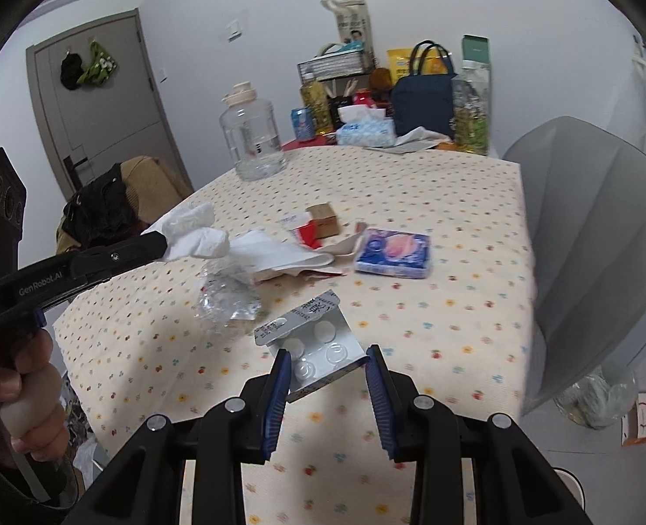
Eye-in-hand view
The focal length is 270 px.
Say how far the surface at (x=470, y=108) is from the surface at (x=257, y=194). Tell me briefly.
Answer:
About 49.5 centimeters.
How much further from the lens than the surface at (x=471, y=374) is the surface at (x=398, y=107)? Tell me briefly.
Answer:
Estimated 45.2 centimeters.
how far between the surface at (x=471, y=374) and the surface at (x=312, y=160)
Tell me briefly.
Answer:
56.7 centimeters or so.
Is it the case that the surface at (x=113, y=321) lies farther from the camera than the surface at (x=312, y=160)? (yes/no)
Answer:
no
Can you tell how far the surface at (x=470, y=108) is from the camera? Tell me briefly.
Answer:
About 45.3 centimeters.
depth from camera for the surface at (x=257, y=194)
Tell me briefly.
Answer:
It's 49.7 centimeters away.
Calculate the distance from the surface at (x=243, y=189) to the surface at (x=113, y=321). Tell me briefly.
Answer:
They're about 36.5 centimeters apart.
